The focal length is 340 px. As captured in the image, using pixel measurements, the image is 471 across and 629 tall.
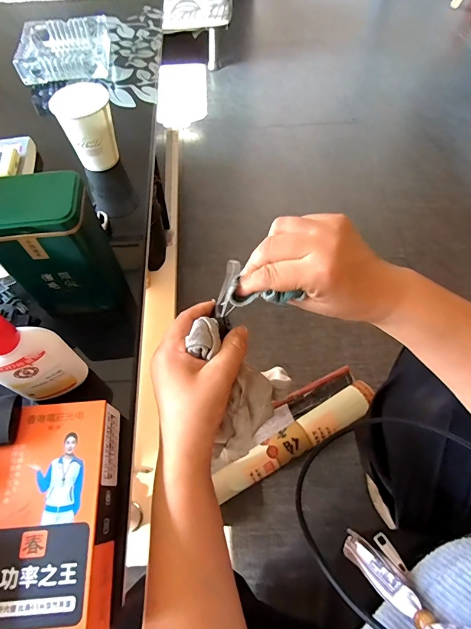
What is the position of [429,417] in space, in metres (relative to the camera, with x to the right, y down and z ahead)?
(0.203, 0.108, 0.381)

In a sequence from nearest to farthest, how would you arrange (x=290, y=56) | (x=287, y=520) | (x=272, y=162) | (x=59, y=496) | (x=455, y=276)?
1. (x=59, y=496)
2. (x=287, y=520)
3. (x=455, y=276)
4. (x=272, y=162)
5. (x=290, y=56)

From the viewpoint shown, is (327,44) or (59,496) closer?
(59,496)

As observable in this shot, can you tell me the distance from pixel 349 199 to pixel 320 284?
89.6 cm

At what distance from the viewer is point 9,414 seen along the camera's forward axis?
0.25 meters

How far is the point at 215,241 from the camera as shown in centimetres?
95.0

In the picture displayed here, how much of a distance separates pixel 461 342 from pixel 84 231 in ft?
1.08

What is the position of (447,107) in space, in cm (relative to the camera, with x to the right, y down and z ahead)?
(73.5, -72.4, 124.9)

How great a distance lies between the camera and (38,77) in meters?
0.56

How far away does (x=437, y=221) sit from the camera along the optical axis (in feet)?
3.27

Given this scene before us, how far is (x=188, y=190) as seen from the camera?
1020 mm

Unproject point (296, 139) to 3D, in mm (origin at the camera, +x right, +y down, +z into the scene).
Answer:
(204, -596, 1182)

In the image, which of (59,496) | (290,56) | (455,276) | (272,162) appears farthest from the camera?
(290,56)

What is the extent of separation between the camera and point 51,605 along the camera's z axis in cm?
20.8

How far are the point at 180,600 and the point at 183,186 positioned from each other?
99.0 centimetres

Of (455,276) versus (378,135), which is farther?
(378,135)

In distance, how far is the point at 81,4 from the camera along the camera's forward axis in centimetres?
80.6

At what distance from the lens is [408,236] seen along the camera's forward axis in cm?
96.9

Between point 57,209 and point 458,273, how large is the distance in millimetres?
978

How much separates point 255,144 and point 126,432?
110.4 centimetres

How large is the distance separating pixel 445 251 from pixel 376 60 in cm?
94.9

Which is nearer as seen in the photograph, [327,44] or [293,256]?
[293,256]

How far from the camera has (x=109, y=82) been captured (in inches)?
23.32
